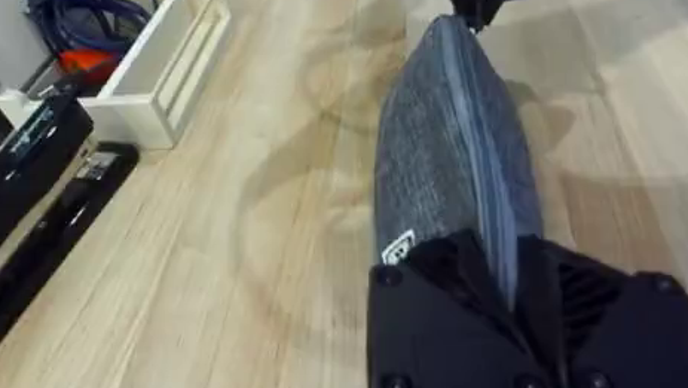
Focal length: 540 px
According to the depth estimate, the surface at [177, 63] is 44.0 centimetres from the camera.
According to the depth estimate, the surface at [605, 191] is 30.5 centimetres from the camera.
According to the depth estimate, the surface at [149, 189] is 36.8 centimetres from the camera.
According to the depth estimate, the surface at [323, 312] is 27.8 centimetres from the camera.
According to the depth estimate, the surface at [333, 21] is 48.8 centimetres from the camera.
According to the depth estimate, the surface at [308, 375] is 25.5 centimetres from the camera.
